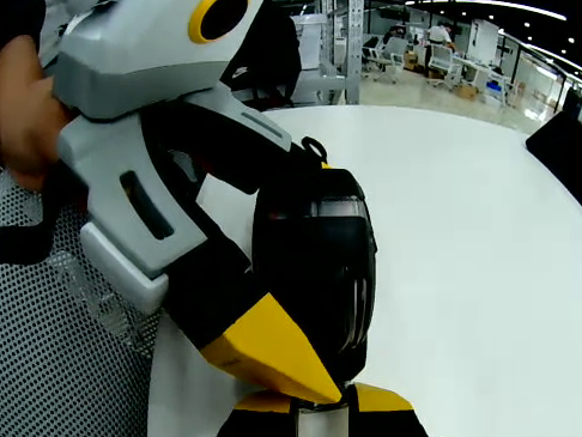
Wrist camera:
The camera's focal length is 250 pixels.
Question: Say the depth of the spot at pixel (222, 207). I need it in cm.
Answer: 22.4 centimetres

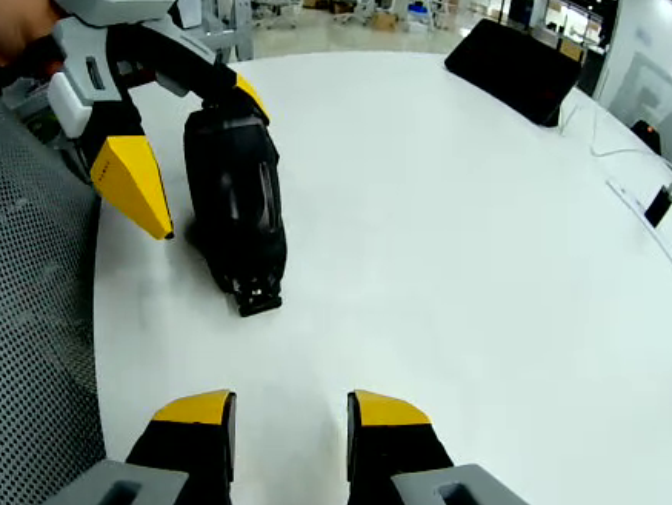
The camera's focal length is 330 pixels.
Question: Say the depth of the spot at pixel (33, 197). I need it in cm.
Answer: 15.5 centimetres

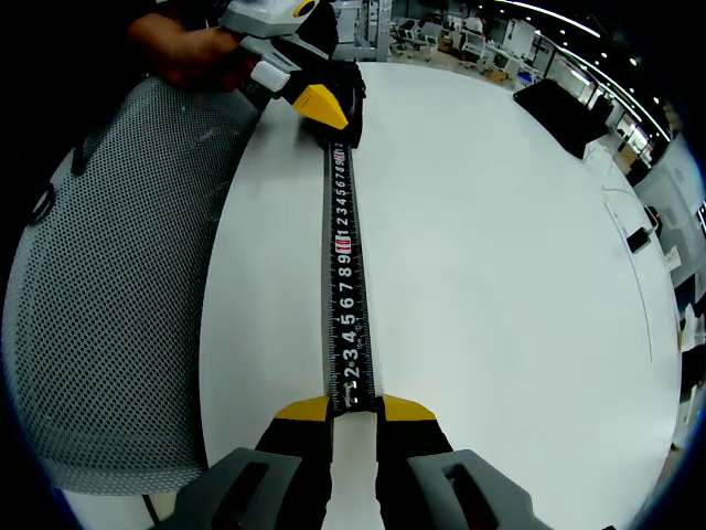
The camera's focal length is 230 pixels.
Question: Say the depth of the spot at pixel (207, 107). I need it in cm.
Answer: 18.1 centimetres

